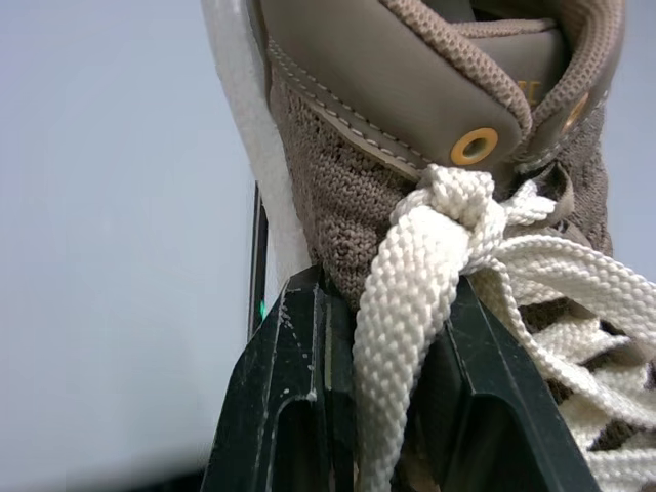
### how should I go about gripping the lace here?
Pinch the hanging lace gently between the fingertips and pull slowly so the knot doesn't tighten or snag.

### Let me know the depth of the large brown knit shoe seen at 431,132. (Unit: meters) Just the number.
0.072

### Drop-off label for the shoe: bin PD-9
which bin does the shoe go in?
The shoe goes in bin PD-9.

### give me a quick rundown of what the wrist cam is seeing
A shoe with a knit upper and a smooth collar fills the right side of the view, with thick laces tied at the front. Two dark gripper fingers reach in from the bottom, with a lace hanging between them. The background is mostly a plain pale surface.

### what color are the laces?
Off-white

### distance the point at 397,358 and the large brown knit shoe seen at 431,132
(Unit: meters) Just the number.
0.040

